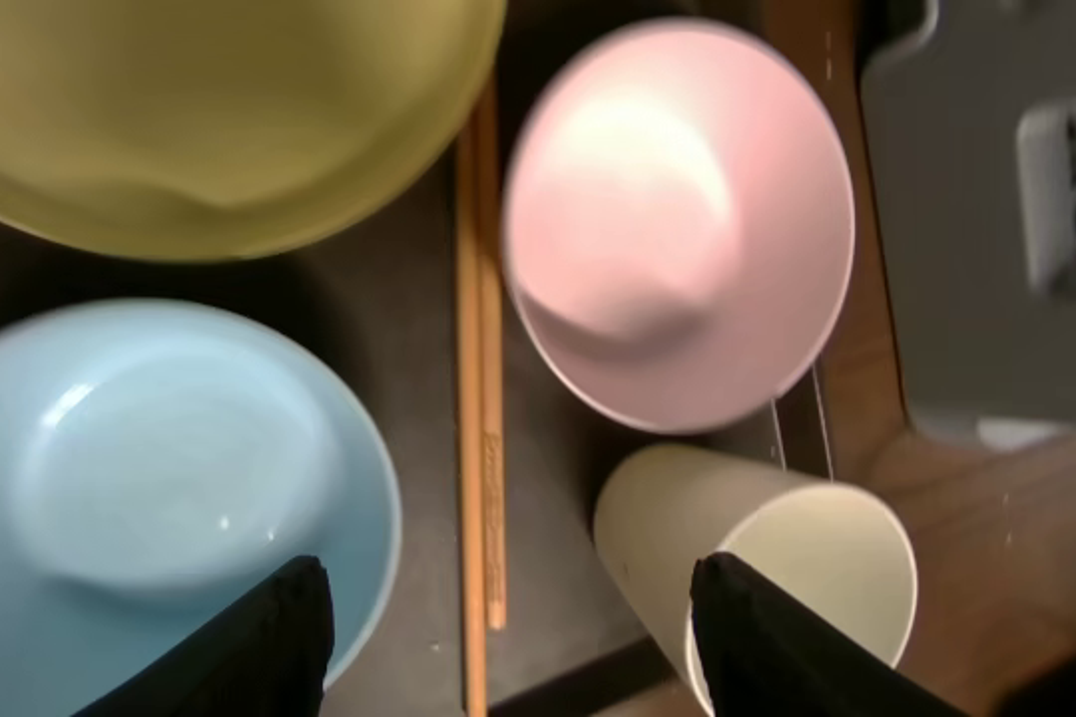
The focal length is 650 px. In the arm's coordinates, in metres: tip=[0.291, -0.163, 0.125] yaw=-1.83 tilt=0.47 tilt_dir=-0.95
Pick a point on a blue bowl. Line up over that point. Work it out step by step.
Blue bowl: at (136, 451)
Where the gripper would land: (386, 422)
Gap right in the image: about -0.075 m
Gap up in the image: about -0.004 m
Image right, in the arm's axes = (cos(yaw), sin(yaw)) = (cos(-1.83), sin(-1.83)) = (-0.256, -0.967)
Image up, in the arm's axes = (-sin(yaw), cos(yaw)) = (0.967, -0.256)
Move = gap right * image right + gap up * image up = -0.075 * (-0.256, -0.967) + (-0.004) * (0.967, -0.256) = (0.015, 0.074) m
Goal = tip + move = (0.291, -0.163) + (0.015, 0.074) = (0.306, -0.089) m
Length of the move = sqrt(0.015^2 + 0.074^2) = 0.076 m
Already lined up (within 0.02 m)? 0.076 >= 0.02, so no
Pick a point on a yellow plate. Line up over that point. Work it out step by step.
Yellow plate: at (176, 130)
Where the gripper would land: (386, 422)
Gap right in the image: about -0.061 m
Gap up in the image: about 0.091 m
Image right, in the arm's axes = (cos(yaw), sin(yaw)) = (cos(-1.83), sin(-1.83)) = (-0.256, -0.967)
Image up, in the arm's axes = (-sin(yaw), cos(yaw)) = (0.967, -0.256)
Move = gap right * image right + gap up * image up = -0.061 * (-0.256, -0.967) + 0.091 * (0.967, -0.256) = (0.104, 0.036) m
Goal = tip + move = (0.291, -0.163) + (0.104, 0.036) = (0.395, -0.127) m
Length of the move = sqrt(0.104^2 + 0.036^2) = 0.110 m
Already lined up (within 0.02 m)? 0.110 >= 0.02, so no
